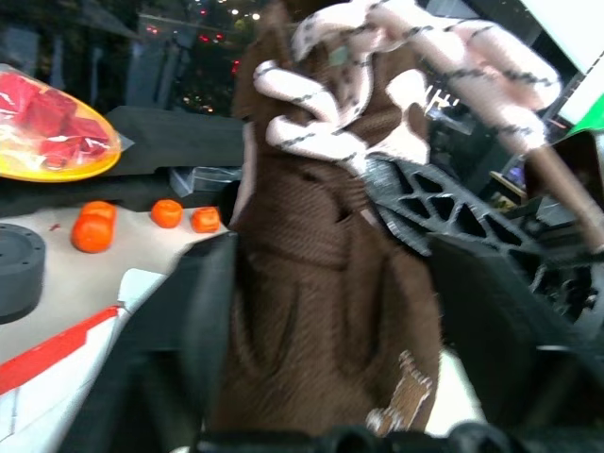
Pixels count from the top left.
Prompt: In three-dimensional space, how far apart are pixel <318, 259> and pixel <321, 182> (metres)?
Response: 0.02 metres

Prompt: Which is closer to the camera if you compare the shoe at <321, 282> and pixel <13, 281>?
A. the shoe at <321, 282>
B. pixel <13, 281>
Response: A. the shoe at <321, 282>

Prompt: Report the depth value at pixel <399, 327>.
A. 0.10 metres
B. 0.06 metres
Response: A. 0.10 metres

Prompt: If I'm looking through this camera, how far away is pixel <318, 259>?
A. 0.05 metres
B. 0.10 metres
C. 0.20 metres
Response: B. 0.10 metres

Prompt: Pixel <358, 374> closer than 0.057 metres to the lens?
A. No
B. Yes
Response: A. No

Prompt: What distance is pixel <321, 182> from the camera at?
A. 0.10 metres
B. 0.05 metres
C. 0.02 metres
D. 0.01 metres
Response: A. 0.10 metres

Prompt: Say the depth of pixel <51, 98>.
A. 0.83 metres
B. 0.39 metres
C. 0.09 metres
D. 0.19 metres
Response: B. 0.39 metres

